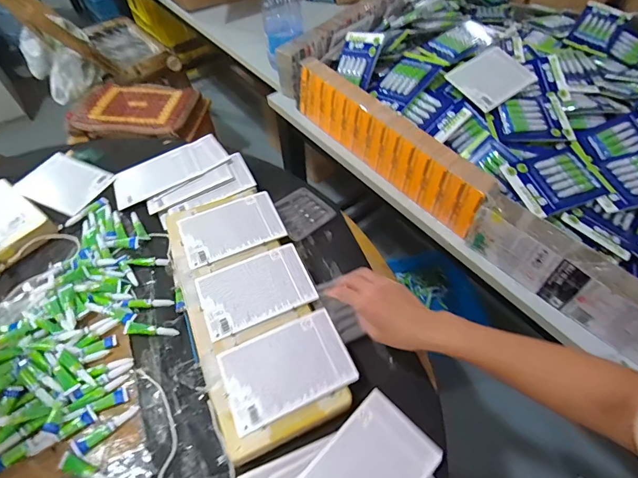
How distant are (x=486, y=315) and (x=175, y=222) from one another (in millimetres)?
1167

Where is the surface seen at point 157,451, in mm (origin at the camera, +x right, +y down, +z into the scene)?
(-210, 276, 529)

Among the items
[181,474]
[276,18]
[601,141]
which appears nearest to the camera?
[181,474]

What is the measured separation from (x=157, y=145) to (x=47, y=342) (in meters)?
0.487

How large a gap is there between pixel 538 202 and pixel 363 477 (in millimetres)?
497

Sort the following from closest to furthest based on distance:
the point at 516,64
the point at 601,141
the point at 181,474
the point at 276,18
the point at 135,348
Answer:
1. the point at 181,474
2. the point at 135,348
3. the point at 601,141
4. the point at 516,64
5. the point at 276,18

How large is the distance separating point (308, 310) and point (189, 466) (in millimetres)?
250

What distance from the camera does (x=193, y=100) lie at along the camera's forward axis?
1.258 metres

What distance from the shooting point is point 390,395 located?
0.545 metres

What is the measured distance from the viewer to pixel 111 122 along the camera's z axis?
3.909ft

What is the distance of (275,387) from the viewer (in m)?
0.539

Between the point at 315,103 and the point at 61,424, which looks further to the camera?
the point at 315,103

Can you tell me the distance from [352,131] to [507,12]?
79.6cm

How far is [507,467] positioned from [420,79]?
116.2 cm

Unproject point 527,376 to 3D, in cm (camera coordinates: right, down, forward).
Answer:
(22.3, 14.7, 40.9)

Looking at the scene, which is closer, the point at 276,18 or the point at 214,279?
the point at 214,279

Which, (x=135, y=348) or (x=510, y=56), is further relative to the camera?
(x=510, y=56)

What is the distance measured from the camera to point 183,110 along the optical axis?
1.214m

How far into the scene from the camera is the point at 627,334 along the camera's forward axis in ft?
1.767

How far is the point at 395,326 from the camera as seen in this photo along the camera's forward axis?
46.6 cm

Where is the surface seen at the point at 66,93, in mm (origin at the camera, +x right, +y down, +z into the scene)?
(-837, -484, 1327)

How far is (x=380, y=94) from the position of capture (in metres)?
0.819

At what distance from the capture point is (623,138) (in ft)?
2.346
